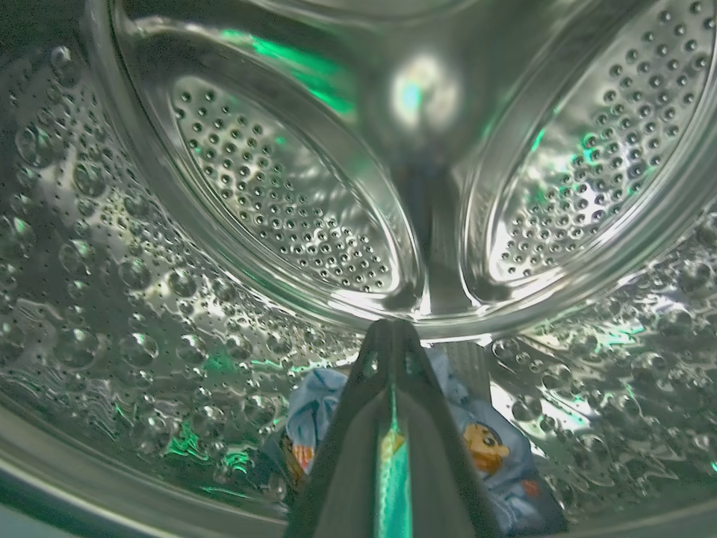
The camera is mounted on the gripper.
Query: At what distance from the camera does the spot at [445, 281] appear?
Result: About 34.0 centimeters.
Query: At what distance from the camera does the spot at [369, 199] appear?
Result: About 31.9 centimeters.
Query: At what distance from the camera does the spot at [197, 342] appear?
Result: About 28.4 centimeters.
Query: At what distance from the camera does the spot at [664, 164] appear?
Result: About 25.0 centimeters.
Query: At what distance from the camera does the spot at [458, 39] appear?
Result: About 24.5 centimeters.
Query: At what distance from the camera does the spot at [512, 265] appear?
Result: About 32.1 centimeters.
